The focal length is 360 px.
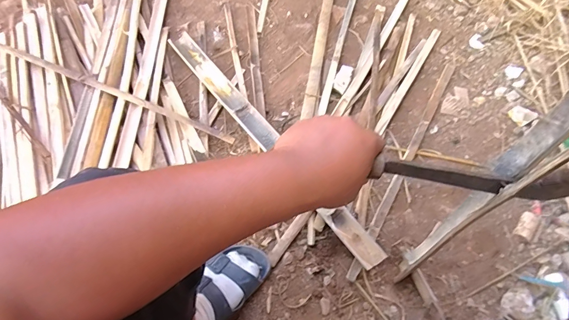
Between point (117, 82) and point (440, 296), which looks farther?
point (117, 82)

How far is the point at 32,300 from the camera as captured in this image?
207mm

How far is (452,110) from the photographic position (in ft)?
3.331

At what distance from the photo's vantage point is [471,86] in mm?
1066

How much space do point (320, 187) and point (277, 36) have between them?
0.898 m

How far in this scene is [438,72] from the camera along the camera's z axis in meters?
1.094

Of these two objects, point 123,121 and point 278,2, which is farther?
point 278,2

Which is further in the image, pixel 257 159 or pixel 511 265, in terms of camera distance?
pixel 511 265

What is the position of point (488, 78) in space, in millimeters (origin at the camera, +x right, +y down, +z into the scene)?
(622, -247, 1084)

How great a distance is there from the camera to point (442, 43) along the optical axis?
3.769 ft

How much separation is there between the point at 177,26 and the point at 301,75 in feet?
1.342

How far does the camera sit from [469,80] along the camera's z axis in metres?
1.078

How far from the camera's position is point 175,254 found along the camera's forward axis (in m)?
0.252

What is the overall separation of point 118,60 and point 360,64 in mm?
680

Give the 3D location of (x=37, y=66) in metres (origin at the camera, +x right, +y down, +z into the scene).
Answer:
(-0.618, -0.234, 0.892)

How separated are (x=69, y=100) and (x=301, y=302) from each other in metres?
0.715

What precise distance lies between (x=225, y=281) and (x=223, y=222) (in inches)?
18.03

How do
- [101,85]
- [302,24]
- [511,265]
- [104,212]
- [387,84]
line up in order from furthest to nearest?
[302,24] > [387,84] > [101,85] > [511,265] > [104,212]

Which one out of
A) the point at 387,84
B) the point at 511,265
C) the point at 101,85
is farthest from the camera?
the point at 387,84

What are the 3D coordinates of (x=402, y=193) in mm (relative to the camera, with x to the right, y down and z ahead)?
(286, 82, 863)

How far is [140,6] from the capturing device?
1067 millimetres

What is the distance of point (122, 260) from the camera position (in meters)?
0.234

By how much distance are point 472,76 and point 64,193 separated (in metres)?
1.149
